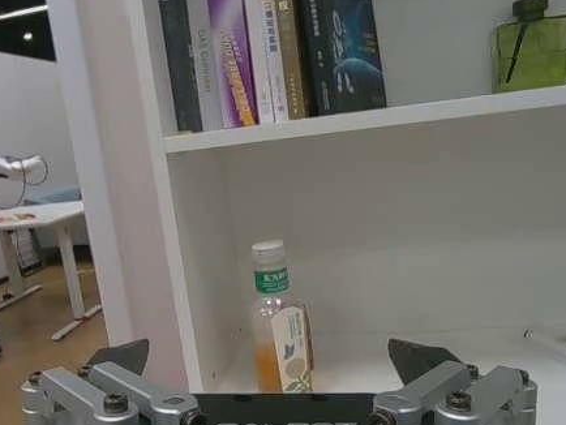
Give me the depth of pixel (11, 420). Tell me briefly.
It's roughly 211.5cm from the lens.

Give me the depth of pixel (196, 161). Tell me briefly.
It's roughly 68.6cm from the lens.

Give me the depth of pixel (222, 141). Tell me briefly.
It's roughly 55.7cm from the lens.

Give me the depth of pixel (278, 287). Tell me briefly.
It's roughly 61.2cm from the lens.

